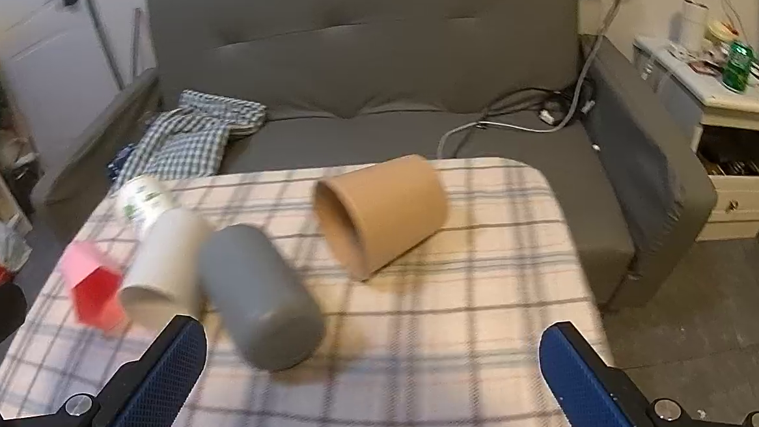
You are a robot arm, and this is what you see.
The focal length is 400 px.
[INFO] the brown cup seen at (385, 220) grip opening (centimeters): 8
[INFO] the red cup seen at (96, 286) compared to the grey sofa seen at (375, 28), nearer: red cup
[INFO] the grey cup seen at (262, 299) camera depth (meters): 0.25
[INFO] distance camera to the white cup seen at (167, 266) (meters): 0.29
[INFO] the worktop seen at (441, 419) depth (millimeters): 233
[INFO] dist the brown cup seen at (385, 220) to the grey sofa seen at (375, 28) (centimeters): 73
